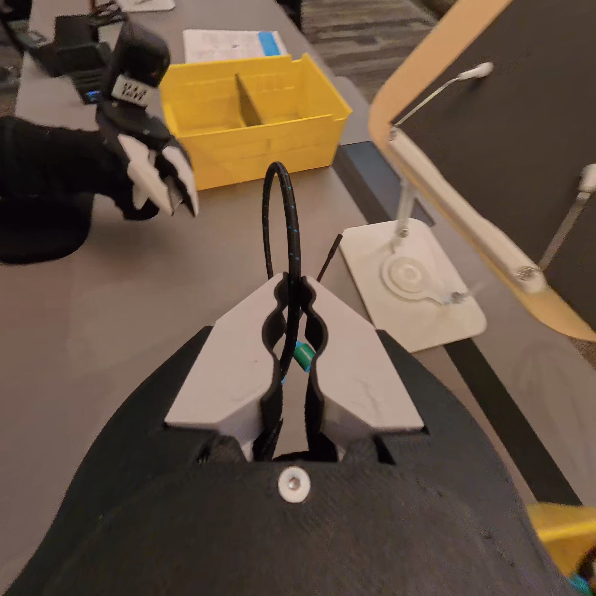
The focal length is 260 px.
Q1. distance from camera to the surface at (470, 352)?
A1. 37.0 cm

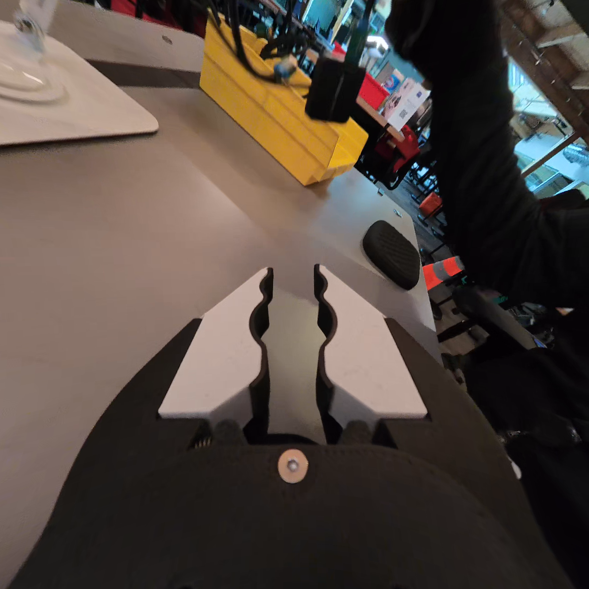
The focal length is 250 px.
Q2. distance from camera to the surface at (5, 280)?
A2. 14.2 cm

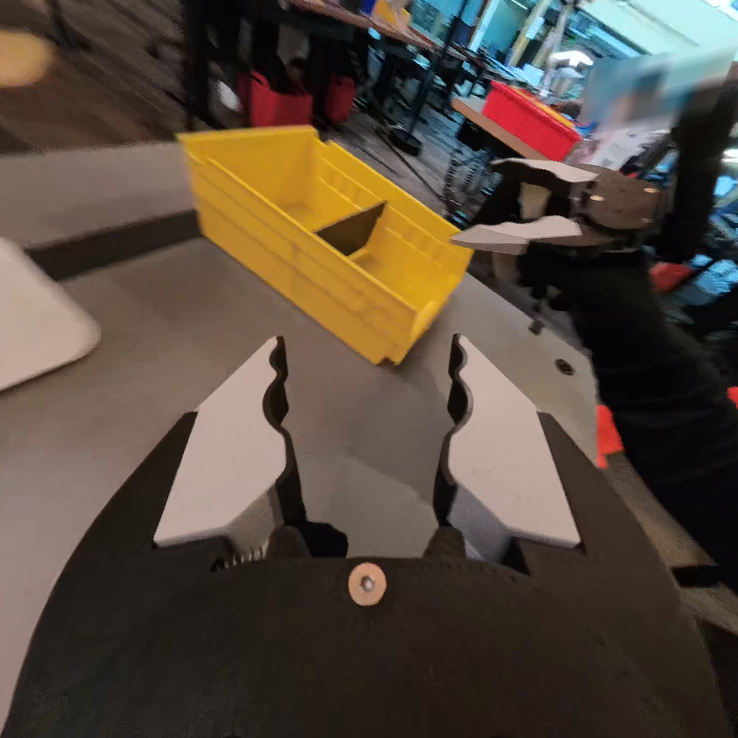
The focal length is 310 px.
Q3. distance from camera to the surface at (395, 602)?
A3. 4.7 cm

